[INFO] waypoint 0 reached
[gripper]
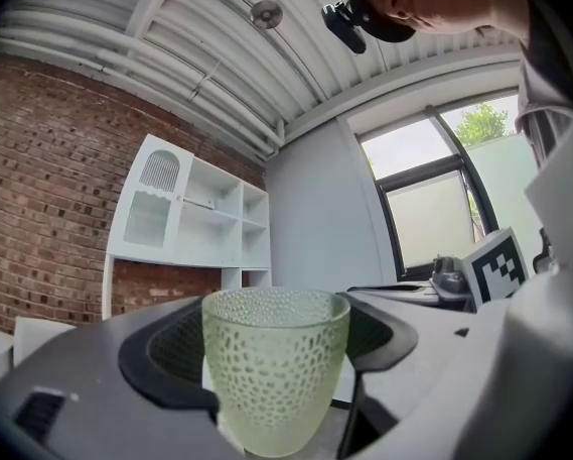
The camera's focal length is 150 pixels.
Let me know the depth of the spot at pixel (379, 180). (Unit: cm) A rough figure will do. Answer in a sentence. The camera depth at the spot at pixel (379, 180) is 132cm.
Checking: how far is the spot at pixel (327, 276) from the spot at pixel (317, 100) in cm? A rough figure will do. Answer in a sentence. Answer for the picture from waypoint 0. The straight-line distance between the spot at pixel (327, 276) and the spot at pixel (317, 100) is 184cm.
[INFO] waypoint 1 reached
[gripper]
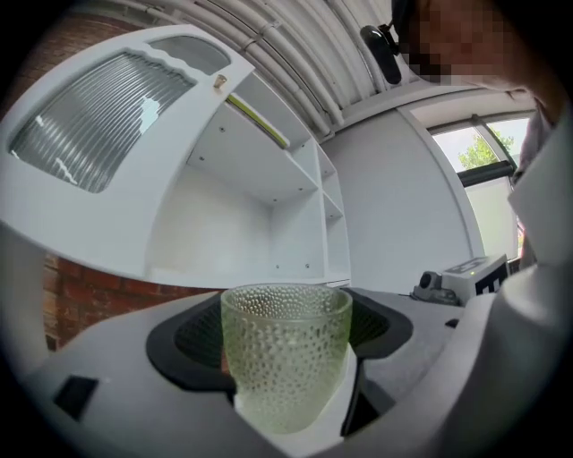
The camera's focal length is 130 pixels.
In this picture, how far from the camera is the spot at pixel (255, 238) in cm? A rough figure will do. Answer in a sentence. The z-distance from the camera to the spot at pixel (255, 238) is 51cm.
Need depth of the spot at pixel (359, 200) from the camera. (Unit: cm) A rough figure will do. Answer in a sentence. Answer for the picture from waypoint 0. From where the picture was taken, the spot at pixel (359, 200) is about 116cm away.
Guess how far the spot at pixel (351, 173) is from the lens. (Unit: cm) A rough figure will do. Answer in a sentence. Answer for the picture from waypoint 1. The camera depth at the spot at pixel (351, 173) is 105cm.
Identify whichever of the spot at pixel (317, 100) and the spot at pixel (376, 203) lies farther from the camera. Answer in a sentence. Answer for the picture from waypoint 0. Of the spot at pixel (317, 100) and the spot at pixel (376, 203), the more distant from the viewpoint is the spot at pixel (317, 100).
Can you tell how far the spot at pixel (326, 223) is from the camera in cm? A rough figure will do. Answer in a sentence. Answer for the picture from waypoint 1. Judging by eye, the spot at pixel (326, 223) is 72cm from the camera.
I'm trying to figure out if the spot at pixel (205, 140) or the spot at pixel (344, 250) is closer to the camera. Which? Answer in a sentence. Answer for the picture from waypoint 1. Between the spot at pixel (205, 140) and the spot at pixel (344, 250), the one that comes first in depth is the spot at pixel (205, 140).
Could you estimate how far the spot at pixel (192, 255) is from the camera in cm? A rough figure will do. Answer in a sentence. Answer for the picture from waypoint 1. From where the picture was taken, the spot at pixel (192, 255) is about 32cm away.
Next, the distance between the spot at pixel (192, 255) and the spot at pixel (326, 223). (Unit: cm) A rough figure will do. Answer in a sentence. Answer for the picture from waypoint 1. Taking depth into account, the spot at pixel (192, 255) and the spot at pixel (326, 223) are 63cm apart.
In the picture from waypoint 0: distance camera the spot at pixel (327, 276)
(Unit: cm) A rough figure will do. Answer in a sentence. The depth of the spot at pixel (327, 276) is 119cm.
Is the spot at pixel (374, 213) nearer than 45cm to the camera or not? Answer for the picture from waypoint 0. no
